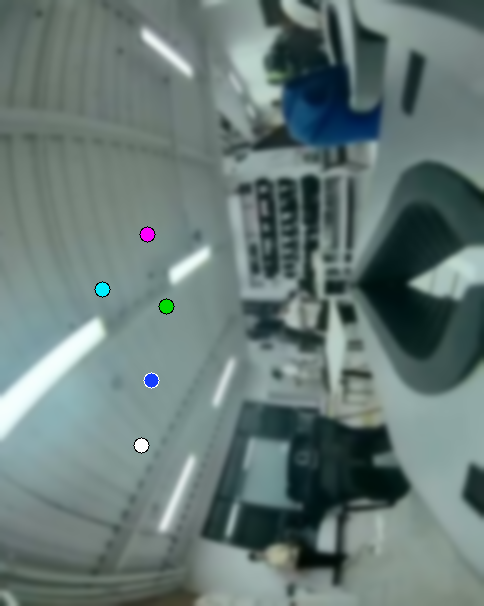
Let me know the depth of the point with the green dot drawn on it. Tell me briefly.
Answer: The point with the green dot drawn on it sits about 2.62 m away.
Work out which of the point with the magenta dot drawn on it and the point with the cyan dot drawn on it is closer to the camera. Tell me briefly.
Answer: The nearer one is the point with the cyan dot drawn on it.
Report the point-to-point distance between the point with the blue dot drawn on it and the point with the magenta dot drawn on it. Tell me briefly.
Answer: It's about 1.84 m.
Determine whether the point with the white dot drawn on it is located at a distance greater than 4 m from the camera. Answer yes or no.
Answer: no
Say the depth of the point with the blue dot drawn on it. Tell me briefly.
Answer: Maybe 2.31 m.
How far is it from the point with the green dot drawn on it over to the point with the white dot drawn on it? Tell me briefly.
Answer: It comes to 1.86 m.
